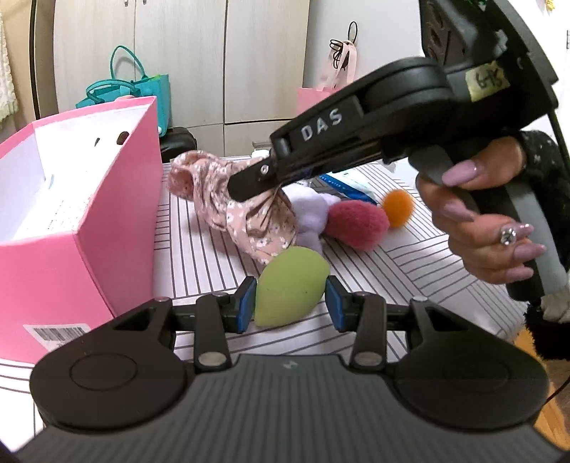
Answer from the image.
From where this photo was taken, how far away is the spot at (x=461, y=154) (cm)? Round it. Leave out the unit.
10
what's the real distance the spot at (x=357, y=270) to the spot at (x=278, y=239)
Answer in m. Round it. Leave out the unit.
0.09
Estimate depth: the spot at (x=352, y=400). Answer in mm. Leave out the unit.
47
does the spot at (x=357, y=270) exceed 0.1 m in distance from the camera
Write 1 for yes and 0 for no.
1
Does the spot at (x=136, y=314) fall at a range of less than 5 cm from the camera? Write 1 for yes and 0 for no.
0
